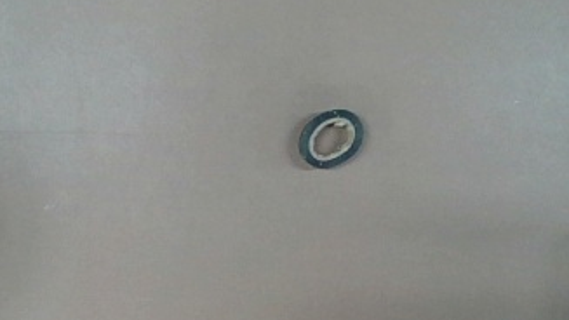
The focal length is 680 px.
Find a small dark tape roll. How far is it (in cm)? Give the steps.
Position in the image: (341, 120)
Opposite edges: (300, 139), (362, 139)
Size in the image = 362 - 300 = 62 px
Actual size ≈ 5.6 cm
Depth = focal length × actual size / size in the image = 680 × 5.6 / 62 = 61.4 cm
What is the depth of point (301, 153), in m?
0.606
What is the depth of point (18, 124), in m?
0.614
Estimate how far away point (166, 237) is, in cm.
62.2
